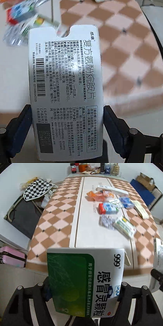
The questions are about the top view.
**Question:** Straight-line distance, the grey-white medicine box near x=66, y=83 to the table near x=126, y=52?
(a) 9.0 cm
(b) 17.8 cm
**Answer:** b

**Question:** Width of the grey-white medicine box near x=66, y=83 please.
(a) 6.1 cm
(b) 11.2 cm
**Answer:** a

